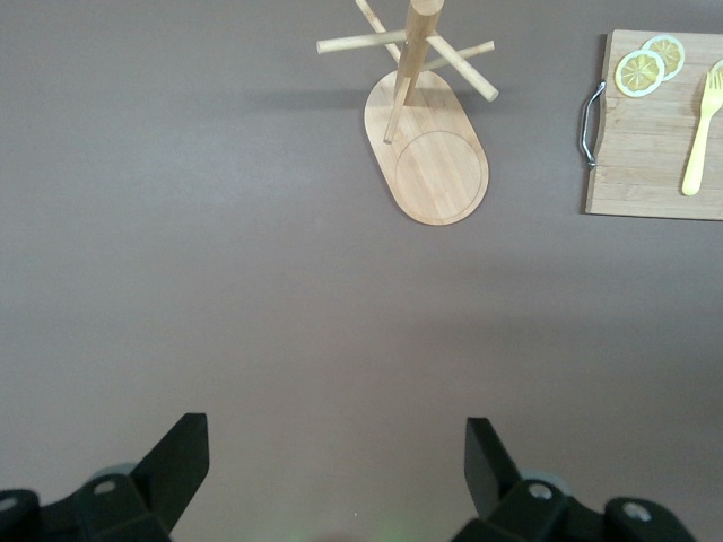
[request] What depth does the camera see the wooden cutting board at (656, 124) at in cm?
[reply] 58.4
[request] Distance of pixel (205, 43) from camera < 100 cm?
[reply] Yes
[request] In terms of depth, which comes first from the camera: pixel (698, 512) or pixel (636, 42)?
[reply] pixel (636, 42)
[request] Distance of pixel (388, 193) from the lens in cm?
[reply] 61.8
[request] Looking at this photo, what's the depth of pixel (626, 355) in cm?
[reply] 64.8
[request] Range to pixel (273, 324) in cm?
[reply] 64.9
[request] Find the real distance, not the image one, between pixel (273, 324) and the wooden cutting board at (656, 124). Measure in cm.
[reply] 59.9
